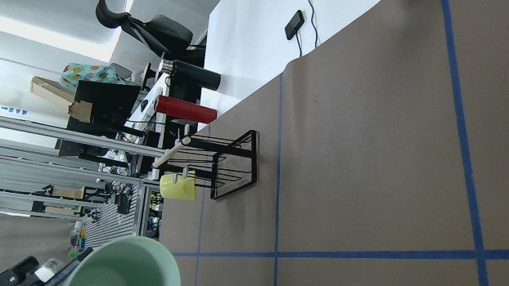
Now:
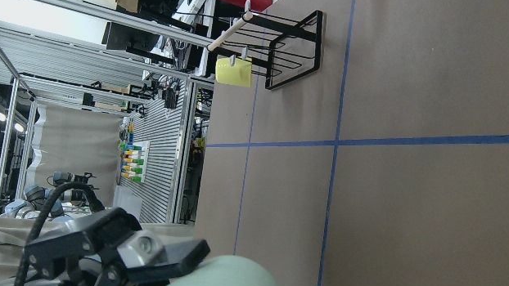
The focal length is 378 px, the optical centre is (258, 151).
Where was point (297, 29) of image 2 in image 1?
[234, 147]
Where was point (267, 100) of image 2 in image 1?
[213, 210]
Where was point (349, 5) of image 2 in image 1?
[277, 126]
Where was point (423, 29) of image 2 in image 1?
[336, 152]
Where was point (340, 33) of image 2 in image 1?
[272, 150]
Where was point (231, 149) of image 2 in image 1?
[182, 258]
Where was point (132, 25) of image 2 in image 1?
[82, 141]
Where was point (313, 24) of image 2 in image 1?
[247, 141]
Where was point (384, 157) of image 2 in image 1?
[317, 269]
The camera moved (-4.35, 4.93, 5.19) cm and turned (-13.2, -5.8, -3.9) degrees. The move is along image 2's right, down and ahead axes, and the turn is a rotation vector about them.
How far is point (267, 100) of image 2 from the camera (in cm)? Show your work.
Match in image 1: (213, 210)
Lens distortion: small
Without the rotation = (213, 210) rotated by (13.2, 5.8, 3.9) degrees = (251, 120)
Parallax in y = 120 − 100 = 20 px
Pixels from centre = 120 − 151 = -31 px
Depth = (focal length × move down − pixels from centre × move ahead) ÷ parallax = (378 × 4.93 − (-31) × 5.19) ÷ 20 = (1863.54 − (-160.89)) ÷ 20 = 2024.43 ÷ 20 = 101.2 cm
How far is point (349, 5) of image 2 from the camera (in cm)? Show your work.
Match in image 1: (277, 126)
Lens distortion: small
Without the rotation = (277, 126) rotated by (13.2, 5.8, 3.9) degrees = (322, 38)
Parallax in y = 38 − 5 = 33 px
Pixels from centre = 38 − 151 = -113 px
Depth = (focal length × move down − pixels from centre × move ahead) ÷ parallax = (378 × 4.93 − (-113) × 5.19) ÷ 33 = (1863.54 − (-586.47)) ÷ 33 = 2450.01 ÷ 33 = 74.2 cm
